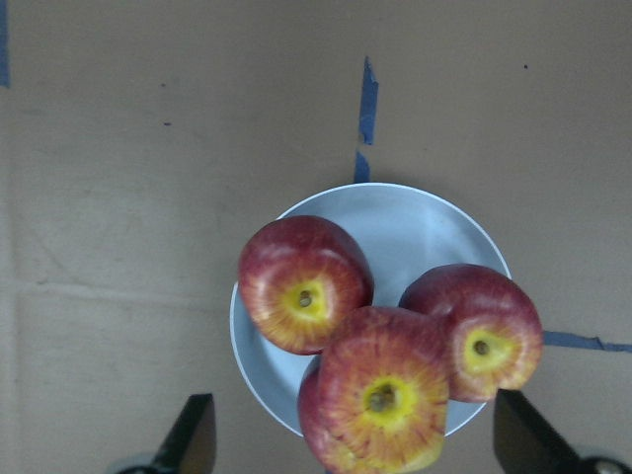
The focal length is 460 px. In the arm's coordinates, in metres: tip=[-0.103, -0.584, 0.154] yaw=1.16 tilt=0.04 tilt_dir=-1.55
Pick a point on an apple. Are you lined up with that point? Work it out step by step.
Apple: pixel (382, 394)
Where the gripper would land: (350, 367)
Error right in the picture ~ 0.014 m
Error up in the picture ~ -0.014 m
Picture right, in the arm's axes = (cos(yaw), sin(yaw)) = (cos(1.16), sin(1.16)) = (0.399, 0.917)
Picture up, in the arm's axes = (-sin(yaw), cos(yaw)) = (-0.917, 0.399)
Move = error right * picture right + error up * picture up = 0.014 * (0.399, 0.917) + (-0.014) * (-0.917, 0.399) = (0.018, 0.007) m
New position = tip + move = (-0.103, -0.584) + (0.018, 0.007) = (-0.085, -0.577) m
Distance to move = sqrt(0.018**2 + 0.007**2) = 0.019 m
Lined up (within 0.02 m)? 0.019 < 0.02, so yes
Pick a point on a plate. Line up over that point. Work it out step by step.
Plate: pixel (415, 232)
Where the gripper would land: (350, 367)
Error right in the picture ~ 0.046 m
Error up in the picture ~ 0.045 m
Picture right, in the arm's axes = (cos(yaw), sin(yaw)) = (cos(1.16), sin(1.16)) = (0.399, 0.917)
Picture up, in the arm's axes = (-sin(yaw), cos(yaw)) = (-0.917, 0.399)
Move = error right * picture right + error up * picture up = 0.046 * (0.399, 0.917) + 0.045 * (-0.917, 0.399) = (-0.023, 0.060) m
New position = tip + move = (-0.103, -0.584) + (-0.023, 0.060) = (-0.126, -0.524) m
Distance to move = sqrt((-0.023)**2 + 0.060**2) = 0.064 m
Lined up before moving (within 0.02 m)? 0.064 >= 0.02, so no
